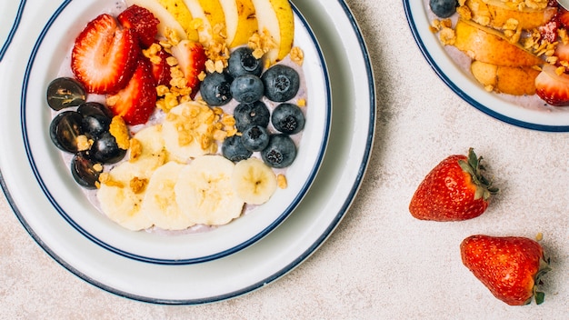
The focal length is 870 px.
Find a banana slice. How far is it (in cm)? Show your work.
Pixel: (208, 191)
Opposite edges: (196, 158), (220, 224)
Size in pixels = sqrt((220 - 196)^2 + (224 - 158)^2) = 70 px
Actual size ≈ 3.4 cm
Distance = focal length * actual size / size in pixels = 870 * 3.4 / 70 = 42.3 cm
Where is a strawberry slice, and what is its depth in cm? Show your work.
Pixel: (104, 55)
Opposite edges: (98, 93), (110, 15)
Size in pixels = sqrt((110 - 98)^2 + (93 - 15)^2) = 79 px
Actual size ≈ 3.8 cm
Distance = focal length * actual size / size in pixels = 870 * 3.8 / 79 = 41.8 cm
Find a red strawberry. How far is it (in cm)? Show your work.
Pixel: (453, 190)
Opposite edges: (411, 213), (484, 169)
Size in pixels = sqrt((484 - 411)^2 + (213 - 169)^2) = 85 px
Actual size ≈ 4.1 cm
Distance = focal length * actual size / size in pixels = 870 * 4.1 / 85 = 42.0 cm
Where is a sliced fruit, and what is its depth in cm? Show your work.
Pixel: (491, 46)
Opposite edges: (455, 31), (540, 65)
Size in pixels = sqrt((540 - 455)^2 + (65 - 31)^2) = 92 px
Actual size ≈ 4.4 cm
Distance = focal length * actual size / size in pixels = 870 * 4.4 / 92 = 41.6 cm
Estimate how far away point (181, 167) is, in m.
0.429
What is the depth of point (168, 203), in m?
0.429
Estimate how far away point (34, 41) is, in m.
0.435
